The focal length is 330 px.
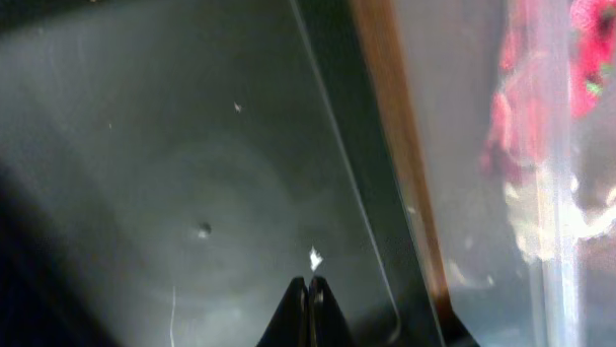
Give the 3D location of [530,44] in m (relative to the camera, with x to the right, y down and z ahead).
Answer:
(0.114, -0.066, 0.166)

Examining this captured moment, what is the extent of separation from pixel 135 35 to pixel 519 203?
0.222 meters

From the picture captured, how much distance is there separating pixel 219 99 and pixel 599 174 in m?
0.247

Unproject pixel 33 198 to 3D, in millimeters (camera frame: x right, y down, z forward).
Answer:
(-129, 12, 155)

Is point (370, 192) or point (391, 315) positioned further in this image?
point (391, 315)

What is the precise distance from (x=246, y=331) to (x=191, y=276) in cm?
4.9

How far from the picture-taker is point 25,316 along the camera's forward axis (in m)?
0.169

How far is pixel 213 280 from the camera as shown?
18.2cm

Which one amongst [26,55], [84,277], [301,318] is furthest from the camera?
[84,277]

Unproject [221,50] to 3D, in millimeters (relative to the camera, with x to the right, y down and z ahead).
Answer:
(-40, -57, 153)

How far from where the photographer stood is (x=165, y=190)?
165mm

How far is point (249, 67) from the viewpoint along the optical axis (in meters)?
0.157

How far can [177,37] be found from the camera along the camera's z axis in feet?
0.486

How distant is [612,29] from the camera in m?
0.166

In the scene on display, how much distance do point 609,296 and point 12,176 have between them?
0.394 meters

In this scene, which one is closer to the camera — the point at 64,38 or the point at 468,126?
the point at 64,38

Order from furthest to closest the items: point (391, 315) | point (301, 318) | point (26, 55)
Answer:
point (391, 315)
point (26, 55)
point (301, 318)

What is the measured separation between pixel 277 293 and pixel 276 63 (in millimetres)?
127

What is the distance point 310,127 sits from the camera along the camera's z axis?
0.170m

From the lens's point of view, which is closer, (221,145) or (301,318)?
(301,318)

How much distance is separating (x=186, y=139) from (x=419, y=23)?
130 millimetres

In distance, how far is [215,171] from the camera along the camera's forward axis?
16.7 cm

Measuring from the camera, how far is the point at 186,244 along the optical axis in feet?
0.571
